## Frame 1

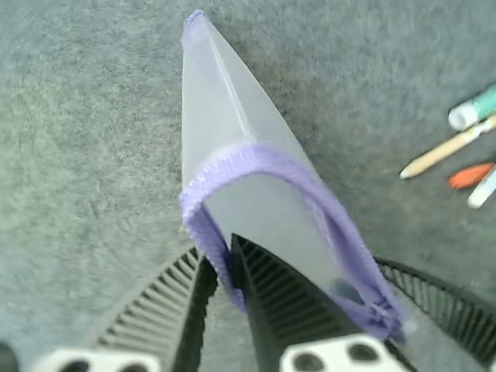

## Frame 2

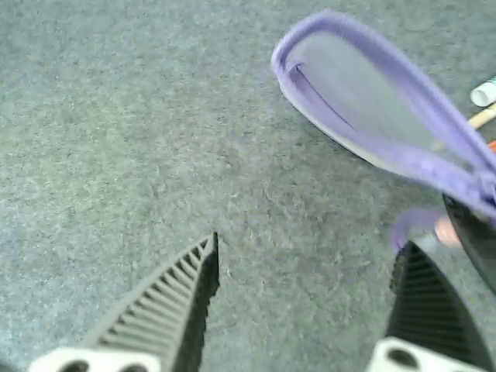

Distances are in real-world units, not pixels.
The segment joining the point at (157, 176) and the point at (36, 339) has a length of 0.17m.
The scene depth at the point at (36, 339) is 0.30m.
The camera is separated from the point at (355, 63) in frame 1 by 0.32m.
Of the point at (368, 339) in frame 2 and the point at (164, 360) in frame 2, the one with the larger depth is the point at (368, 339) in frame 2.
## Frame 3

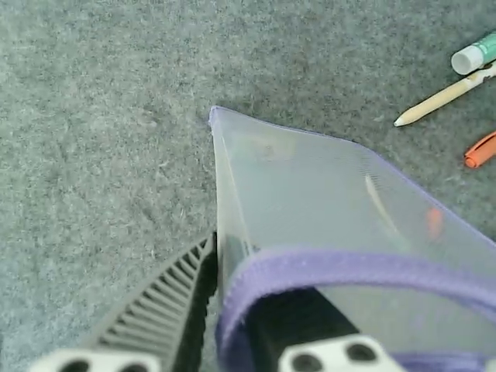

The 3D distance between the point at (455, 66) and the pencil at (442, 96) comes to 0.03m.
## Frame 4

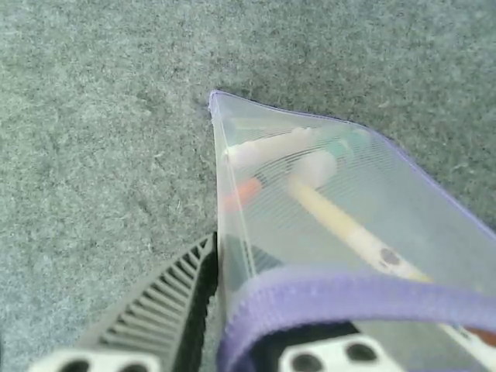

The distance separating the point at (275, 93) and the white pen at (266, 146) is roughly 0.06m.
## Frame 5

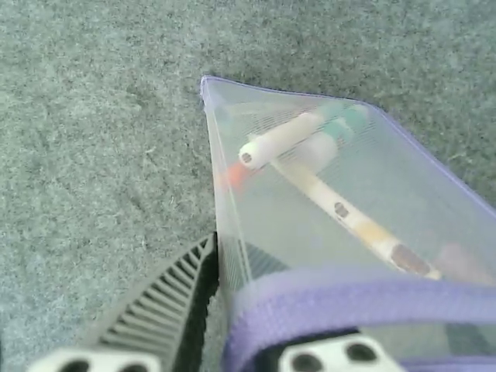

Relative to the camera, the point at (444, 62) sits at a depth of 0.28m.
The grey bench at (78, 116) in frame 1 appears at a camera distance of 0.30m.
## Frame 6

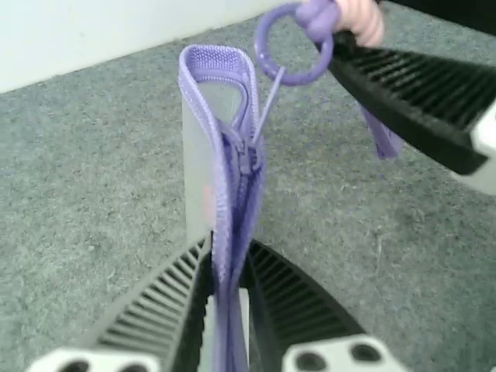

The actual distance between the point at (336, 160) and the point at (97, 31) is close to 0.33m.
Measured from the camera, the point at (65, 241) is 0.33m away.
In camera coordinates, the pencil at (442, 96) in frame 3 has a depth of 0.29m.
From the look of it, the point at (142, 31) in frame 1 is 0.31m from the camera.
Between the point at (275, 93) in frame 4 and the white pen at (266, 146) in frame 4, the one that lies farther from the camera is the point at (275, 93) in frame 4.
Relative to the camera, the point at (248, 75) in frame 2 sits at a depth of 0.36m.
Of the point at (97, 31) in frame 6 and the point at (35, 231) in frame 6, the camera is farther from the point at (97, 31) in frame 6.
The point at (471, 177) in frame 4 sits 0.29m from the camera.
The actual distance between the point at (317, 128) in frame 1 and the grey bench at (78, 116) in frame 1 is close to 0.21m.
